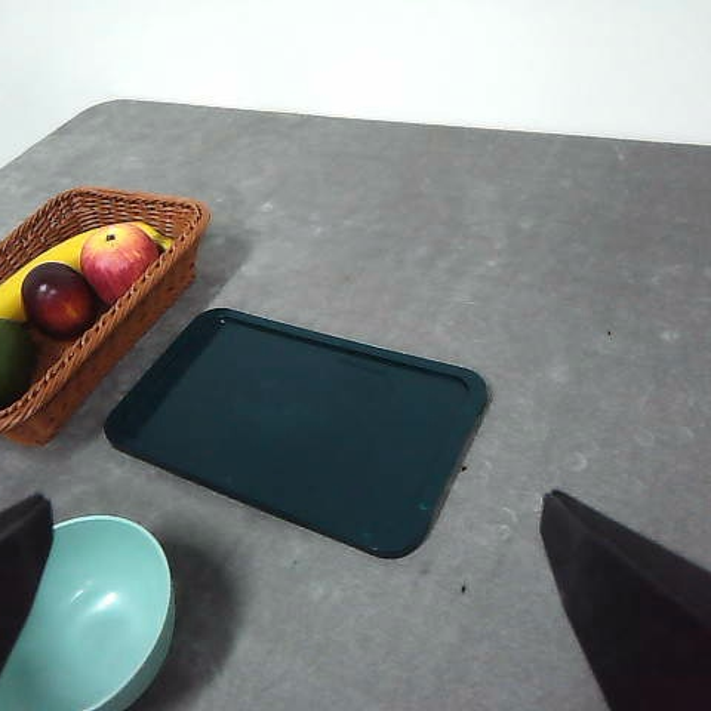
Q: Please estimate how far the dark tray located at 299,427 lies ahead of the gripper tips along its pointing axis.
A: Close to 336 mm.
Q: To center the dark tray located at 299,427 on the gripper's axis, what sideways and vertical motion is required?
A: Move 2 mm to the right and 157 mm down.
